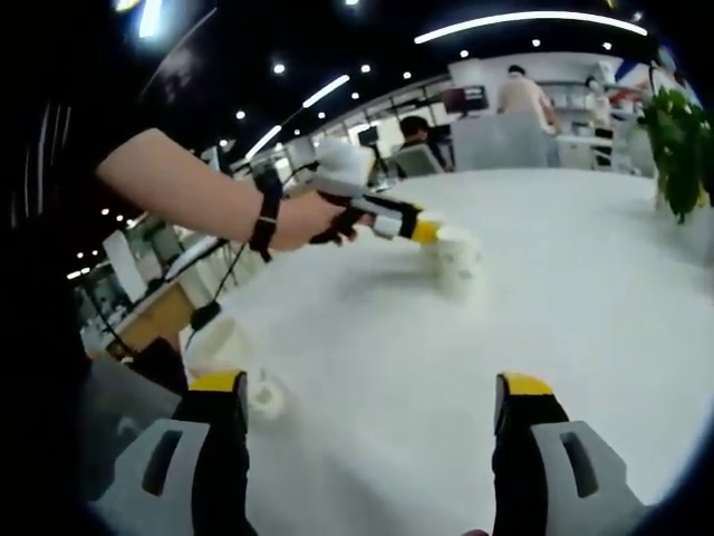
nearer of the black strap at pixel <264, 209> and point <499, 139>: black strap at pixel <264, 209>
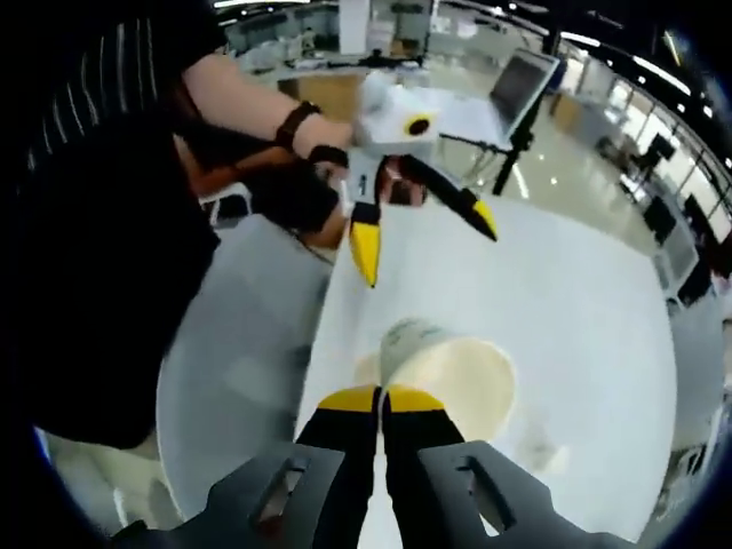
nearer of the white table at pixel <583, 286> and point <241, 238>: point <241, 238>
